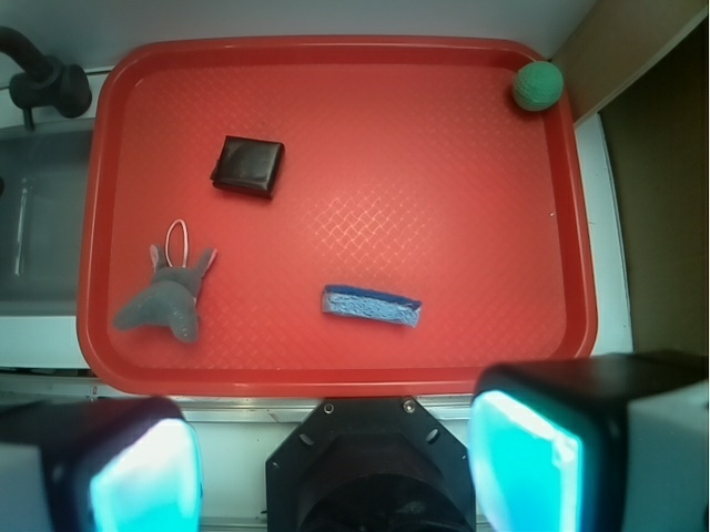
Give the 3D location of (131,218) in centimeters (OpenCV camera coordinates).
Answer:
(-19.2, -4.9, 33.4)

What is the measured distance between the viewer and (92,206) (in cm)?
31.8

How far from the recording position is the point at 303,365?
0.319 meters

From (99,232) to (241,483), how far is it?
255 millimetres

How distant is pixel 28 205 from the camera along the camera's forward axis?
33.6cm

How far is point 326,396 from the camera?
0.975ft

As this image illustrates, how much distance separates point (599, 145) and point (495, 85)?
0.123 m

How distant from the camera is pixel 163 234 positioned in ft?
1.092

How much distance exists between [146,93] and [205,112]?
2.59 inches

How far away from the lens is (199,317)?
0.322m

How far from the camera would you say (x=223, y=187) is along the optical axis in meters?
0.331

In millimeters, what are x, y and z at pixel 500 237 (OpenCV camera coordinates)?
(152, -31, 336)

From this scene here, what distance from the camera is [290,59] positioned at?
1.148 feet

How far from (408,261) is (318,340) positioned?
108 mm

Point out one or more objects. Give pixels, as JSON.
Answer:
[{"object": "whole tray", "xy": [333, 377]}]
